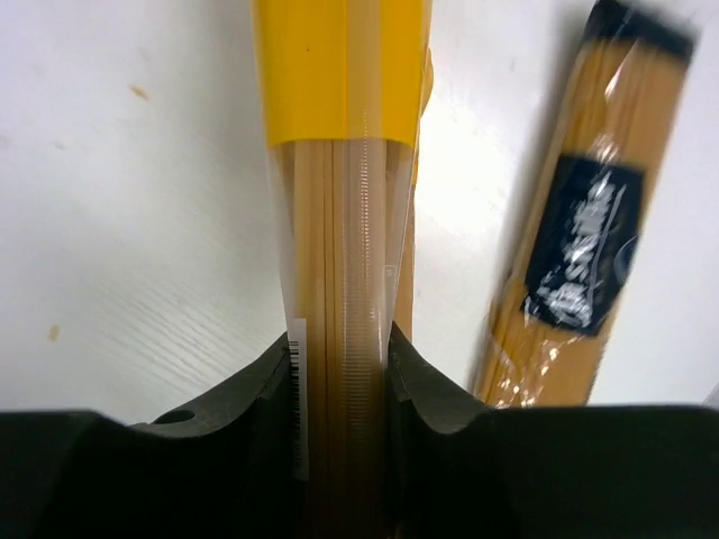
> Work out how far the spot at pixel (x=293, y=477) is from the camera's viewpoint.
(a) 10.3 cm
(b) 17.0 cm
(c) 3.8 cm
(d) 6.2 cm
(a) 10.3 cm
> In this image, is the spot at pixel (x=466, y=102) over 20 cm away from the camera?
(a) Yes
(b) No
(a) Yes
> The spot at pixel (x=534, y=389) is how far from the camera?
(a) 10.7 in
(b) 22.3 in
(a) 10.7 in
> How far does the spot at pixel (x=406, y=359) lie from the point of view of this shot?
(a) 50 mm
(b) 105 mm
(b) 105 mm
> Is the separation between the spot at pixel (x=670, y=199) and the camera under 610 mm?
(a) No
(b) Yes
(b) Yes
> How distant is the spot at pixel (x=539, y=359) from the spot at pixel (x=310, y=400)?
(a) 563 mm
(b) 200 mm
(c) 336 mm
(b) 200 mm
